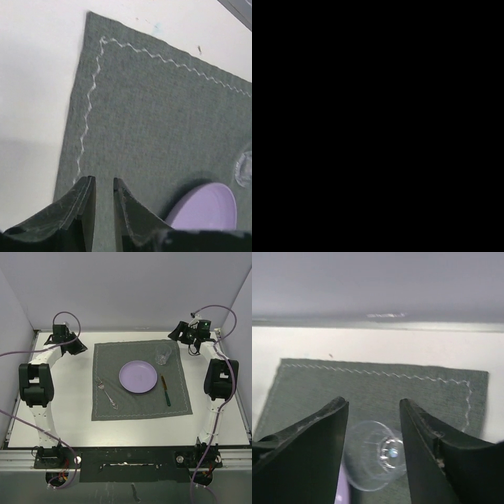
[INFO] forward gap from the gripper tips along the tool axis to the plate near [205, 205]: 11.8 centimetres.
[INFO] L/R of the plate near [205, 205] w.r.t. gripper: Right.
